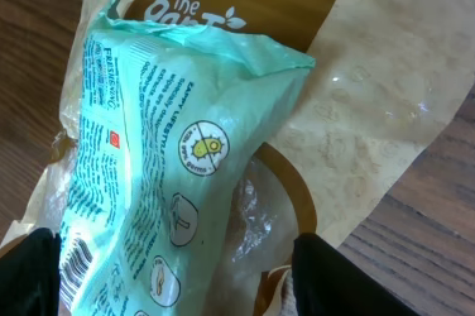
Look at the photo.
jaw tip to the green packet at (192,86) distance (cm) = 3.9
